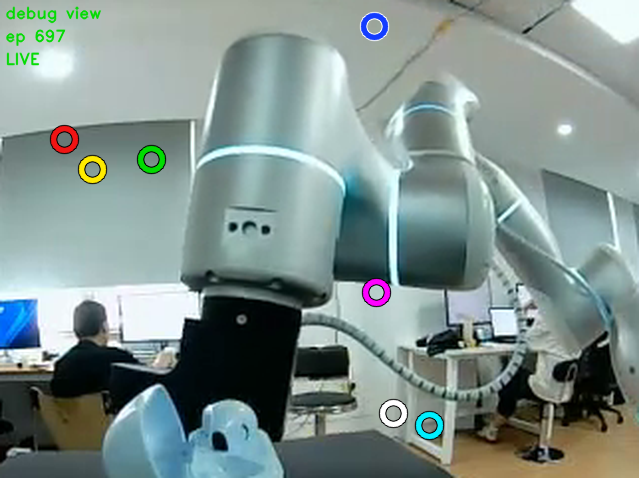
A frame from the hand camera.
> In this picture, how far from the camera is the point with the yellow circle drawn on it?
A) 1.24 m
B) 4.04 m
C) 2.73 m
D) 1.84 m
C)
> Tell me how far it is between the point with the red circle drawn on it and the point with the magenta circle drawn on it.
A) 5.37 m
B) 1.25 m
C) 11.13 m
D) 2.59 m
D)
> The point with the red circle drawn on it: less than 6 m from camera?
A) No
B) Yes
B)
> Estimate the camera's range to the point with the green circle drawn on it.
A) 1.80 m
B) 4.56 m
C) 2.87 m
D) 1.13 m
C)
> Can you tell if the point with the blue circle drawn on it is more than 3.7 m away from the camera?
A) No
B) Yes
A)
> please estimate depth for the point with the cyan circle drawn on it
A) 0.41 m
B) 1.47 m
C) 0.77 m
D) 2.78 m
D)
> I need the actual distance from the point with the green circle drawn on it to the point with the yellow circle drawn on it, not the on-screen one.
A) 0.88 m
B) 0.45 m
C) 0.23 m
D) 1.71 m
B)
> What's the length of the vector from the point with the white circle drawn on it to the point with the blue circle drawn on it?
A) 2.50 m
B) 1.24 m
A)
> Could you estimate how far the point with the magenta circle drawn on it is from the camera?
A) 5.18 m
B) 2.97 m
B)
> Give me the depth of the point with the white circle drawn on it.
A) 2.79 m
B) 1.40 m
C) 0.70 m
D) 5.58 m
A)
